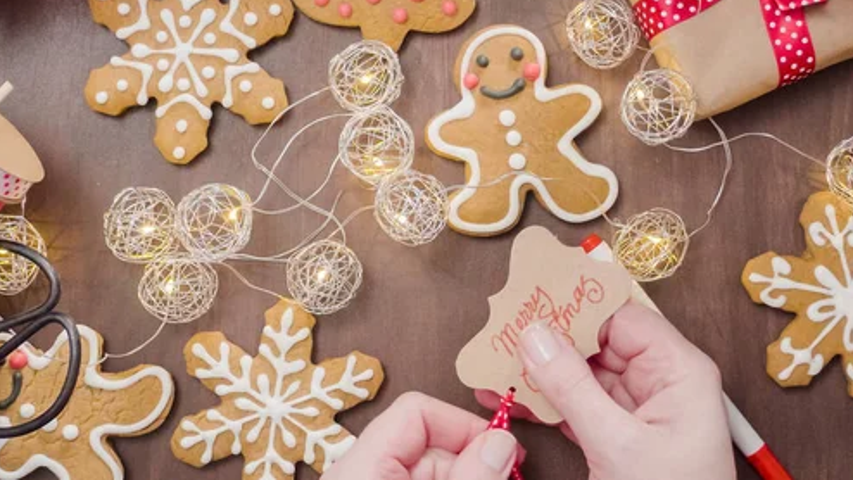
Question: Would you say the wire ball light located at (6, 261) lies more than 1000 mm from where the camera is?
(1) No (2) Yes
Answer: 1

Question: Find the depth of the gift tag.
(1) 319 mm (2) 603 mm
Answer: 2

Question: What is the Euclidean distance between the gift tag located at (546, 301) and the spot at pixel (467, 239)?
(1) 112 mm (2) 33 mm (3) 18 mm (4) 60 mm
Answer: 4

